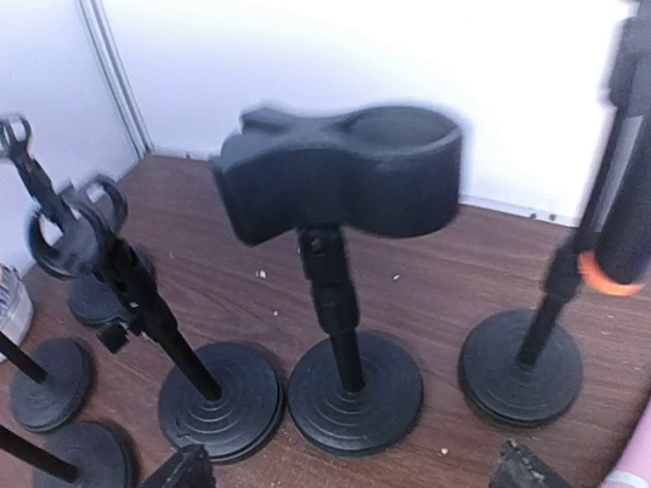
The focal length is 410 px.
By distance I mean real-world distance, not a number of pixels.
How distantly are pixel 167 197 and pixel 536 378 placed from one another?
514 millimetres

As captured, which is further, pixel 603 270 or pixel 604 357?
pixel 604 357

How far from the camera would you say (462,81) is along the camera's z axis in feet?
1.33

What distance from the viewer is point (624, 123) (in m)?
0.14

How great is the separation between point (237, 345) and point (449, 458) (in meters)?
0.20

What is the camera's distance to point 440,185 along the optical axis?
0.14 m

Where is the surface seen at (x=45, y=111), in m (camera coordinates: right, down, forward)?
(-0.438, -0.206, 0.518)

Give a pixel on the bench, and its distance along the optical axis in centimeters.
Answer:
[436, 276], 39.6 centimeters

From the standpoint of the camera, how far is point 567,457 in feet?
0.81

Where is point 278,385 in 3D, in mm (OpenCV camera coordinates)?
(-39, 115, 322)

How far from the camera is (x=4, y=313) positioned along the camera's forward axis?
1.252ft

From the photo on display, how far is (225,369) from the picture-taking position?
0.33 m

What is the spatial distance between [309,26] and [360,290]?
1.011 feet

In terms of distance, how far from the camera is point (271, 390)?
1.036 ft

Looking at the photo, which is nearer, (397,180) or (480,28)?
(397,180)

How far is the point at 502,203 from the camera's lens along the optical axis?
0.48 metres

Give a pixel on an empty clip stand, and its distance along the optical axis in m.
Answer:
[337,202], 0.158 m

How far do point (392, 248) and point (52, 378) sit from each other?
38.3 centimetres

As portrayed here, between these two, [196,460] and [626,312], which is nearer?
[196,460]
